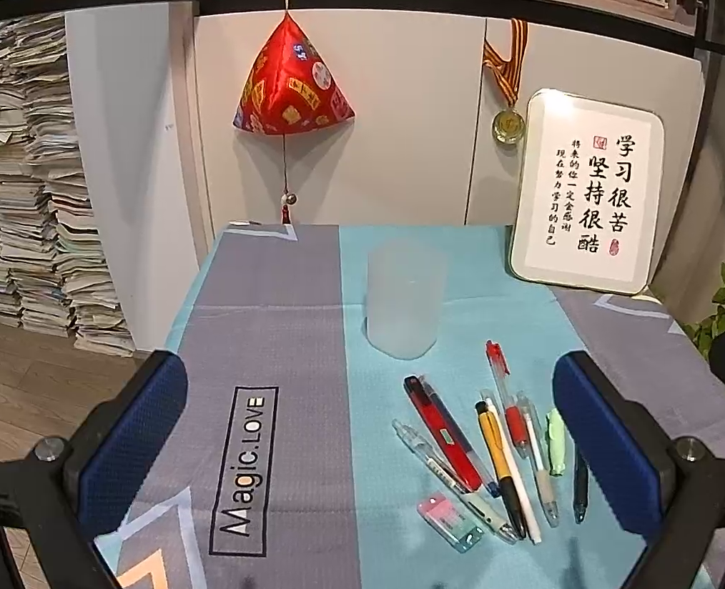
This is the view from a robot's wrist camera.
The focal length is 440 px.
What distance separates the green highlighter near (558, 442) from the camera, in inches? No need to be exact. I'd estimate 13 inches.
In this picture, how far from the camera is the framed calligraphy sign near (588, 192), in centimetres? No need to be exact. Estimated at 48 centimetres.
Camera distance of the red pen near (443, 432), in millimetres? It's 343 millimetres away.
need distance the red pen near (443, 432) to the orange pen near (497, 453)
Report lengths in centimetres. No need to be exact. They're about 5 centimetres apart.
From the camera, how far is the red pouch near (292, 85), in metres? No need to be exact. I'd estimate 0.58 metres.
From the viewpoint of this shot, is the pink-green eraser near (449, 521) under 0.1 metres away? no
